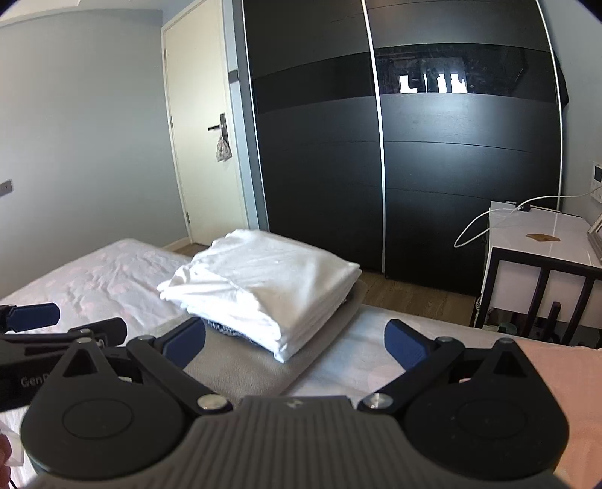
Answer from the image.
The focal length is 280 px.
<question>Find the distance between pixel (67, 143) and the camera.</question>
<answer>143.5 cm</answer>
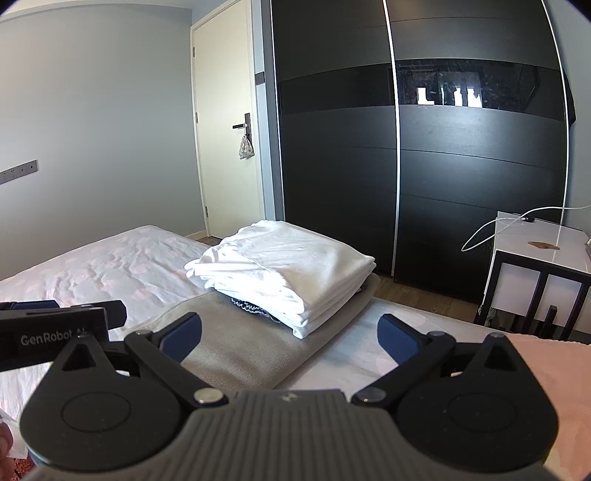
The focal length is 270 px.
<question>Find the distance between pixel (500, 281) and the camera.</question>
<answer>51.5 cm</answer>
